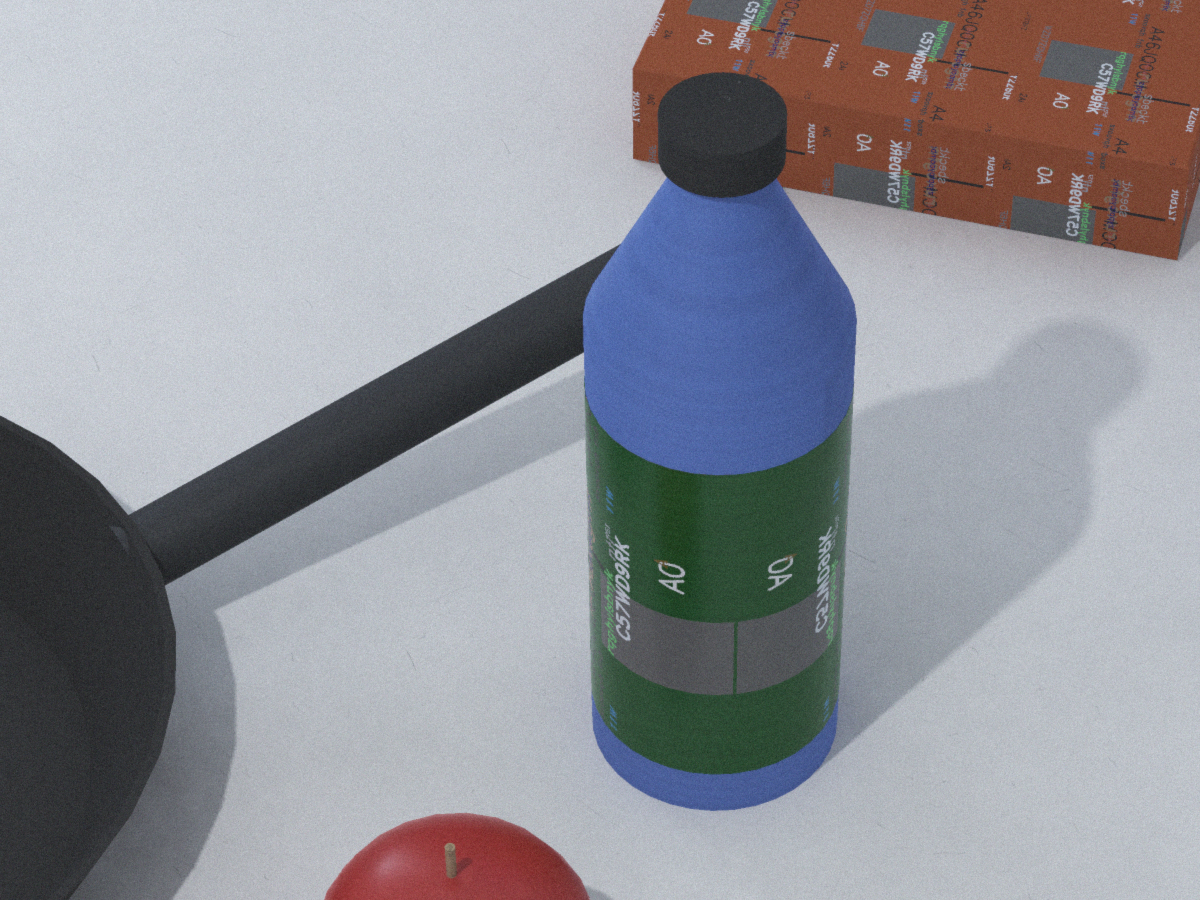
Width across the bottle, please. Maybe 2.6 inches.
What distance separates the bottle from the camera? Its depth is about 34.5 inches.
